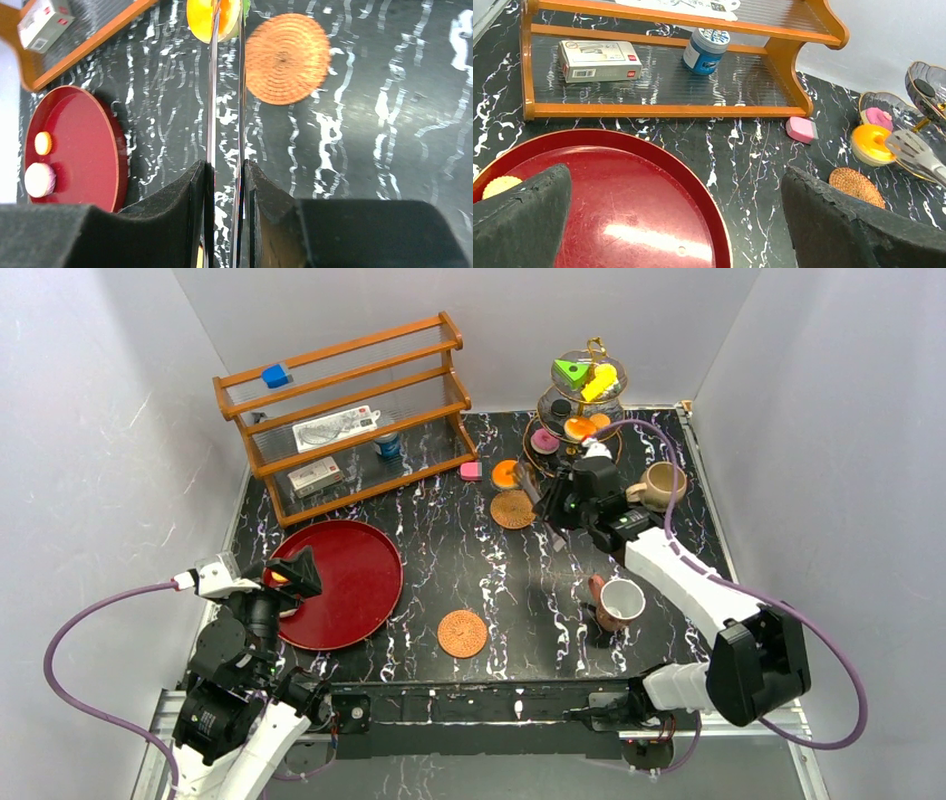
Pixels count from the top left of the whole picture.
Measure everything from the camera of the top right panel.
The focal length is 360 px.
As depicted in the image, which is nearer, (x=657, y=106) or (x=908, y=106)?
(x=657, y=106)

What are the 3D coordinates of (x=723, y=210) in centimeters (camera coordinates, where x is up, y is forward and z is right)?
(-10.5, 49.1, 1.9)

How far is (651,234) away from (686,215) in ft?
0.184

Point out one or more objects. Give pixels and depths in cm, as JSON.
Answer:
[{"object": "red tray", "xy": [626, 219], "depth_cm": 42.1}]

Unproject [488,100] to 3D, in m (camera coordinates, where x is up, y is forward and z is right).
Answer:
(0.045, 0.446, -0.292)

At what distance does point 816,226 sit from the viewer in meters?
0.117

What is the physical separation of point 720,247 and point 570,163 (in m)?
0.214

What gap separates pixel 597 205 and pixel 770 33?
1.113 feet

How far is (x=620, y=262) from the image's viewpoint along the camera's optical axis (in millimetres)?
387

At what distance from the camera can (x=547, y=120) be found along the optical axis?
1.527 feet

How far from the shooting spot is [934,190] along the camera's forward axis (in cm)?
72.4

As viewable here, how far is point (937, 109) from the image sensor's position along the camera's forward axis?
63.6 cm

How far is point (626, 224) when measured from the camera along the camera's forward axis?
41.7cm

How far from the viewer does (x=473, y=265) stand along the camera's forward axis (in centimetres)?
7.3

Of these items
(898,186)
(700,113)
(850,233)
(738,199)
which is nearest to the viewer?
(850,233)

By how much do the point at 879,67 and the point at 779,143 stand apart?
1.215ft

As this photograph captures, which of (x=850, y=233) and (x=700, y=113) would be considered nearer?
(x=850, y=233)

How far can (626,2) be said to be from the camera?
432 mm
